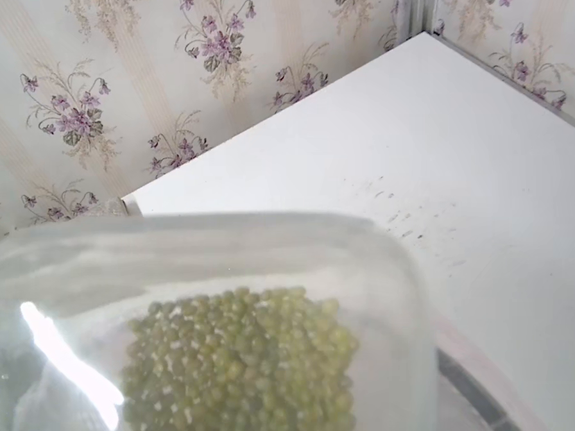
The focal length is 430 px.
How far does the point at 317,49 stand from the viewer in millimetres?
720

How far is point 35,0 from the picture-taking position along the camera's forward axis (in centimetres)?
46.9

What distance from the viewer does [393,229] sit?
1.760ft

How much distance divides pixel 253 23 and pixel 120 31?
0.19m

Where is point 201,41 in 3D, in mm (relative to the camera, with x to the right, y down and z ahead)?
(-126, -231, 610)

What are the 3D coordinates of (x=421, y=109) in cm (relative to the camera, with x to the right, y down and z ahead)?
(17.6, -13.5, 64.4)

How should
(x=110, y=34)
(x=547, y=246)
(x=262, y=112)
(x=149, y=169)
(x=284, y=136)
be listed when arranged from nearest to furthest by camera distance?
(x=547, y=246), (x=110, y=34), (x=284, y=136), (x=149, y=169), (x=262, y=112)

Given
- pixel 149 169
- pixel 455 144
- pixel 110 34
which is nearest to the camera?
pixel 110 34

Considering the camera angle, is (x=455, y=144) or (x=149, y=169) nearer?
(x=455, y=144)

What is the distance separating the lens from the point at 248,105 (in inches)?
28.44

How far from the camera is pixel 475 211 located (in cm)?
53.7

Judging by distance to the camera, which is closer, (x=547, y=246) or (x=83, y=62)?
(x=547, y=246)

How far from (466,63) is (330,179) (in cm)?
26.9

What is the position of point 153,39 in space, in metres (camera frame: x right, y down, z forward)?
(-0.185, -0.224, 0.571)

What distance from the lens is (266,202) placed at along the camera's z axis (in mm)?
585

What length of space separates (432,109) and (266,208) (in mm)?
262

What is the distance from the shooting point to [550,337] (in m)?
0.45

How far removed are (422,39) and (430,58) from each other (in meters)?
0.04

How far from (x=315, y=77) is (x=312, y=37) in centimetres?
7.0

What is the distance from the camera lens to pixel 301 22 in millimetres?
676

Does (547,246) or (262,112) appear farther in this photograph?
(262,112)

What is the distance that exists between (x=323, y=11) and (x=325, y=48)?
58 millimetres

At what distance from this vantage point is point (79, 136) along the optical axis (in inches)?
23.56
